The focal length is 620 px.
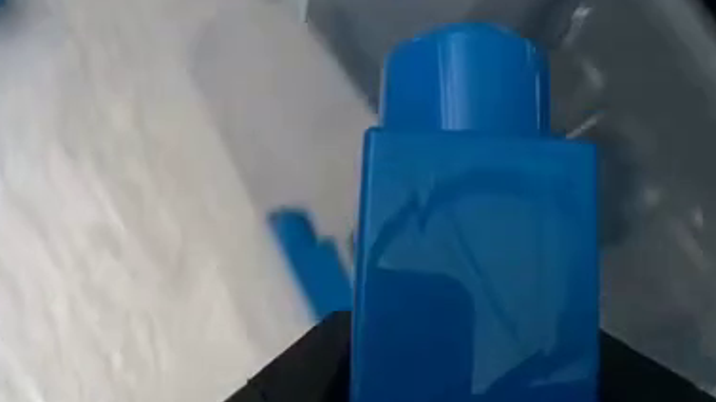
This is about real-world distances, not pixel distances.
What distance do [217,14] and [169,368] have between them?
0.636ft

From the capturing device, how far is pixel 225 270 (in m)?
0.29

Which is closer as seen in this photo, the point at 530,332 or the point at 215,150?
the point at 530,332

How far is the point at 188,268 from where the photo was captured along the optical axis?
290mm

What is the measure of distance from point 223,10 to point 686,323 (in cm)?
32.7

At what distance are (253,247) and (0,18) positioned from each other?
0.559 ft

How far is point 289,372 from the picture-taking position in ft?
0.25

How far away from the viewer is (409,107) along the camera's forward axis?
0.283 ft

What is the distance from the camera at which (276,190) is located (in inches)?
12.47

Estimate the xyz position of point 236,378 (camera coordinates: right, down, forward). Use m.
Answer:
(-0.055, 0.081, 0.276)

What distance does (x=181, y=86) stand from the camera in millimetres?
325

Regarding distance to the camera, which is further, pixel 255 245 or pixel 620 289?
pixel 620 289

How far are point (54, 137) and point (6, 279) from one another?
0.234 ft

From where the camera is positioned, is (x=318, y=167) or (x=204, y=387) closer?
(x=204, y=387)

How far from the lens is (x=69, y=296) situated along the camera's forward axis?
0.890 feet

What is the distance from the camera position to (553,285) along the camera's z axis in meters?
0.07

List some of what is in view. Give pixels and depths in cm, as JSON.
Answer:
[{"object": "blue one-stud block", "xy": [473, 268], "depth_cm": 7.5}]

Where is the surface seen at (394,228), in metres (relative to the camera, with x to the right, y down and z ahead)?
(0.005, 0.003, 0.076)
